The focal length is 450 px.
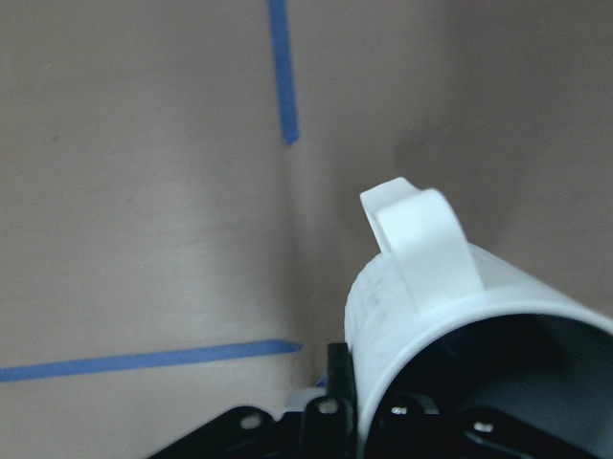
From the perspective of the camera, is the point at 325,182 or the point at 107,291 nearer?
the point at 325,182

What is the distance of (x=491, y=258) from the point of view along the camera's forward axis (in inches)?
8.04

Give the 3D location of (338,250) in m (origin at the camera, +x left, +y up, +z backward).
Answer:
(-0.014, -0.013, -0.269)

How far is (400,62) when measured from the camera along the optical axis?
245mm

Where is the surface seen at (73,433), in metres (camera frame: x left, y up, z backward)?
(0.166, -0.141, -0.306)

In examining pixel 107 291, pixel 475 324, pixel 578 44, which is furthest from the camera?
pixel 107 291

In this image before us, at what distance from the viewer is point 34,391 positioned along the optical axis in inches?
11.82

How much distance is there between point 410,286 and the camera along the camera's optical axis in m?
0.136

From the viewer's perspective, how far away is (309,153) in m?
0.257

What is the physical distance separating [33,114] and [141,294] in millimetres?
123

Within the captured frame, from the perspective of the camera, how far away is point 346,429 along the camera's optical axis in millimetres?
102

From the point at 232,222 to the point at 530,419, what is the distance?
0.595ft

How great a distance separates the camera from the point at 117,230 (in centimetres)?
27.3

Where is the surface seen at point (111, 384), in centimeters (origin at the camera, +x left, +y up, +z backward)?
(13.5, -10.4, -29.6)

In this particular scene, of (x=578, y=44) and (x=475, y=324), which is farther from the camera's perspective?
(x=578, y=44)

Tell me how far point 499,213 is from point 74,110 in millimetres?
253

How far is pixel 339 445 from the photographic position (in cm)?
9.7

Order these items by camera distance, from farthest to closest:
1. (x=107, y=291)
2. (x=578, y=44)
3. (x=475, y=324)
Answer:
(x=107, y=291)
(x=578, y=44)
(x=475, y=324)

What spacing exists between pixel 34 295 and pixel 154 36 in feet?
0.586

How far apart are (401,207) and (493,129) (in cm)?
14.2

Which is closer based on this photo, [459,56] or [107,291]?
[459,56]

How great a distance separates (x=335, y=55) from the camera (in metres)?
0.246

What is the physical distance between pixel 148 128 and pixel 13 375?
0.634 feet
